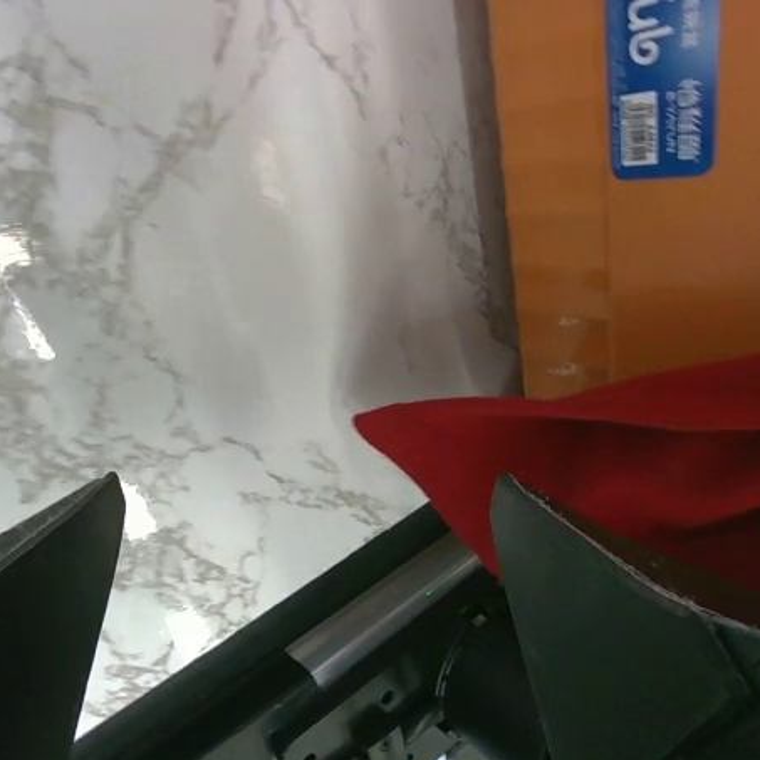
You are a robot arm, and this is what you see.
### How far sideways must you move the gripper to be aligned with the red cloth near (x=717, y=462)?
0.101 m to the right

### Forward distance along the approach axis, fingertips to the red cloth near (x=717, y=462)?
0.011 m

